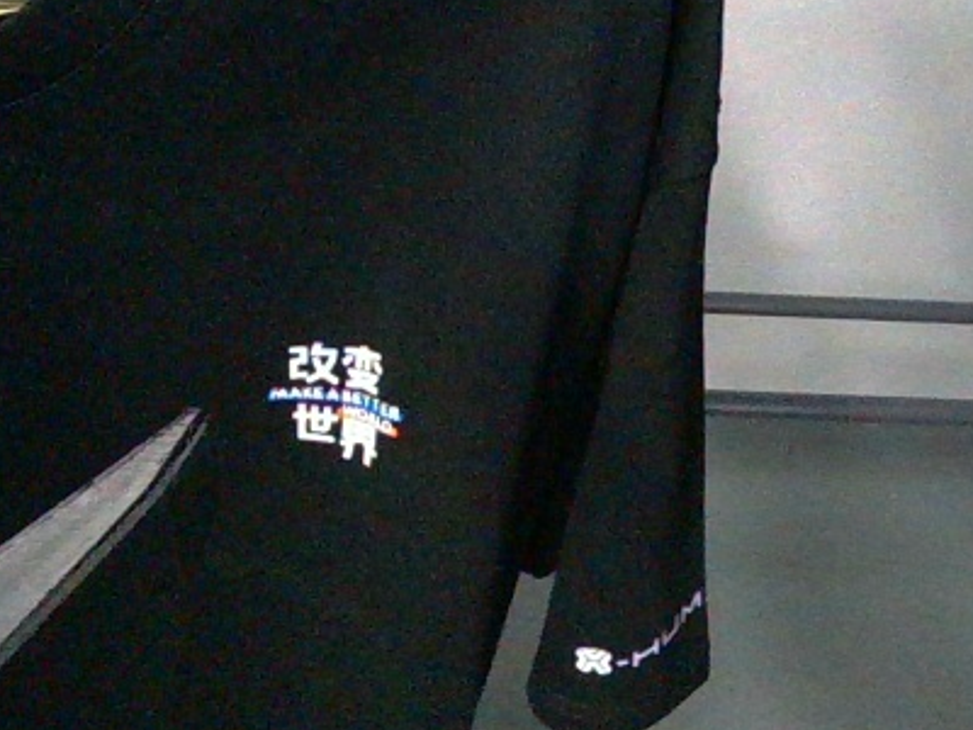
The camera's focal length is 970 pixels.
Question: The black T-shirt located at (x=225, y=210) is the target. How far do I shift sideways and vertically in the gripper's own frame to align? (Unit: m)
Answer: 0.097 meters to the left; 0.063 meters down

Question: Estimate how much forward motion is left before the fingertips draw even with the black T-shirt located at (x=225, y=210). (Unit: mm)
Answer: 184 millimeters

